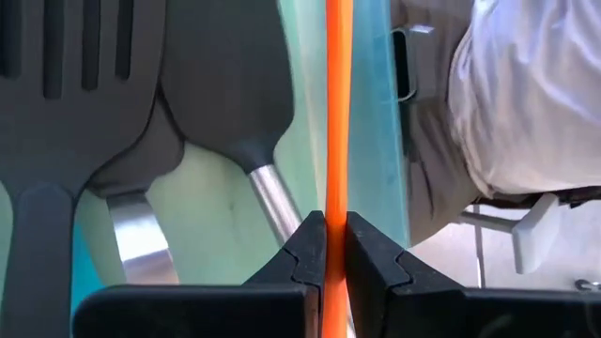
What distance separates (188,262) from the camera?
16.3 cm

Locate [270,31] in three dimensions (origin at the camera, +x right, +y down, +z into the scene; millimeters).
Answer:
(-19, -83, 179)

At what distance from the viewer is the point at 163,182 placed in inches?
6.09

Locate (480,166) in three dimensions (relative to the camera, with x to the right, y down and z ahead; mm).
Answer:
(351, -11, 599)

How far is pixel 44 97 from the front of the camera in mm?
116

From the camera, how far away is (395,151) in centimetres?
17.3

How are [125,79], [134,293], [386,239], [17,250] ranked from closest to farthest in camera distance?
[134,293], [386,239], [17,250], [125,79]

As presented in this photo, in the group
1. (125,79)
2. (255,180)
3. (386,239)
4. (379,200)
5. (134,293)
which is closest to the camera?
(134,293)

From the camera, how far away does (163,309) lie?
35mm

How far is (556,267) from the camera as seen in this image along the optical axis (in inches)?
91.95

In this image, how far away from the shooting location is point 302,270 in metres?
0.06

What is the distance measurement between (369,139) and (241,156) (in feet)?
0.26

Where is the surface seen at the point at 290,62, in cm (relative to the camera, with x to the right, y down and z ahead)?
(-0.8, -6.8, 18.8)

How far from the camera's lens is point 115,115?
0.426 feet

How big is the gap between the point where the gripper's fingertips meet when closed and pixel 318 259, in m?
0.04

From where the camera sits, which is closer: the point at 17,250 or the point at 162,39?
the point at 17,250

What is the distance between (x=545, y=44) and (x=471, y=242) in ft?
5.52

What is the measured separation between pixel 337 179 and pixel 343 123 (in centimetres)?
1.7

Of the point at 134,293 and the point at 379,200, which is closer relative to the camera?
the point at 134,293

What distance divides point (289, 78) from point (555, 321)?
174mm

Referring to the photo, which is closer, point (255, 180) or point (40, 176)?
point (40, 176)

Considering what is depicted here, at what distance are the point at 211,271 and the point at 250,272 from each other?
2.4 centimetres

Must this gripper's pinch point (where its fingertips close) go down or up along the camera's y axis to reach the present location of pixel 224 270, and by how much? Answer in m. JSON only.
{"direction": "down", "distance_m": 0.038}

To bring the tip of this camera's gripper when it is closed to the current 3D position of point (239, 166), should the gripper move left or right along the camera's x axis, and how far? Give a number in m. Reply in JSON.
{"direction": "left", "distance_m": 0.044}

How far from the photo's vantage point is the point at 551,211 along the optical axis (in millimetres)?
612

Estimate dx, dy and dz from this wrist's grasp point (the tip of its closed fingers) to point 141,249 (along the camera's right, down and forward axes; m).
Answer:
(-0.076, 0.012, 0.013)
